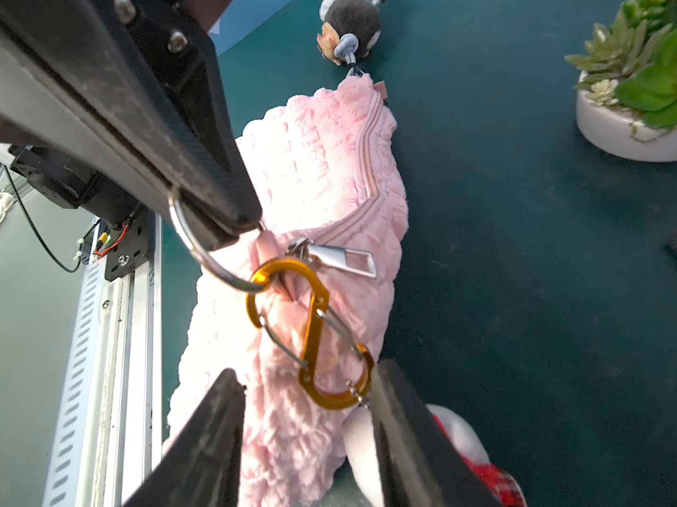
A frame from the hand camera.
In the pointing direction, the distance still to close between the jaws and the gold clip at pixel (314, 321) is 0.9in.
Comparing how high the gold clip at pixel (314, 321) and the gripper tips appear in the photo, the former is higher.
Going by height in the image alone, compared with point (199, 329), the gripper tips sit lower.
